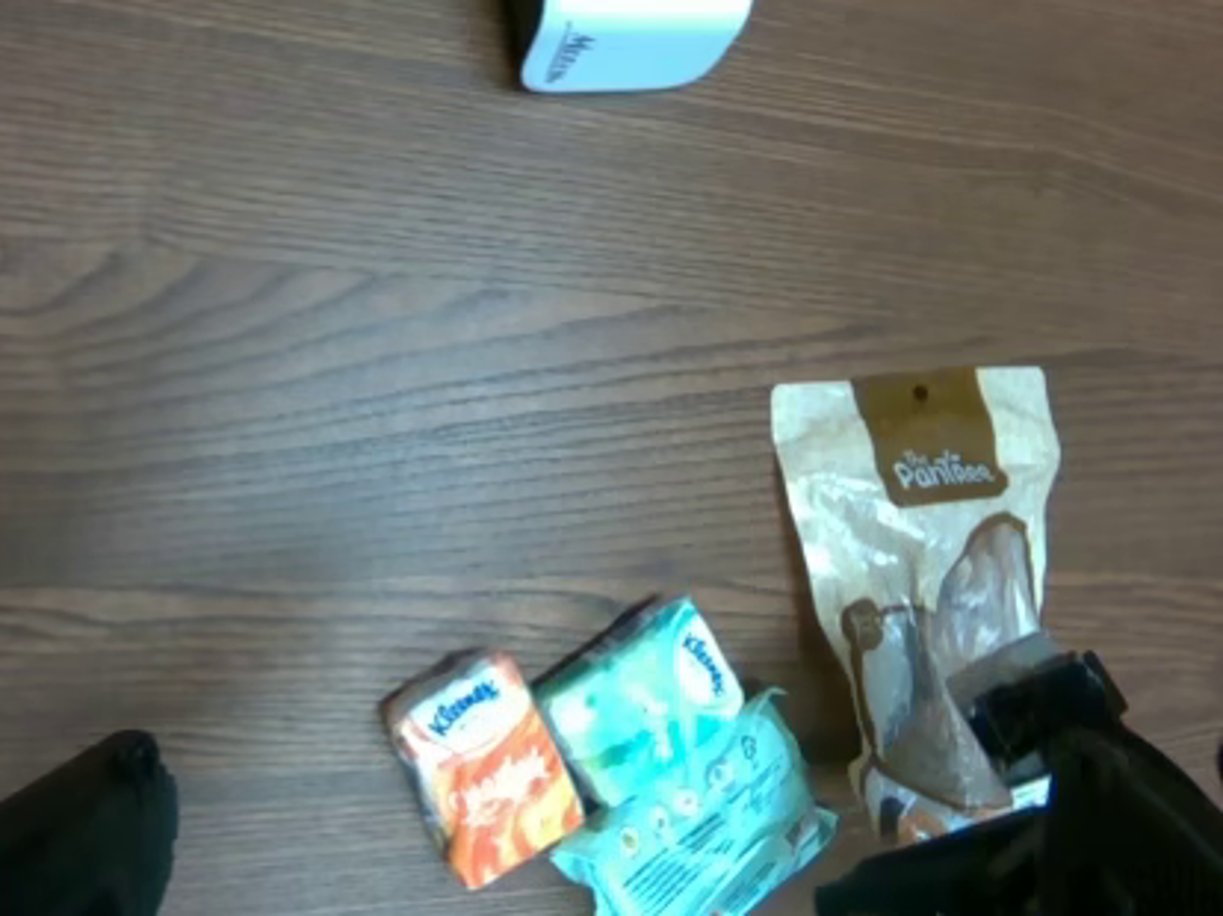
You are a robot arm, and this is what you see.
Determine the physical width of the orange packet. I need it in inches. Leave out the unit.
2.0
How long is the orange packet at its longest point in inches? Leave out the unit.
3.1
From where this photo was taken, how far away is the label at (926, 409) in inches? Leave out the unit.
18.1
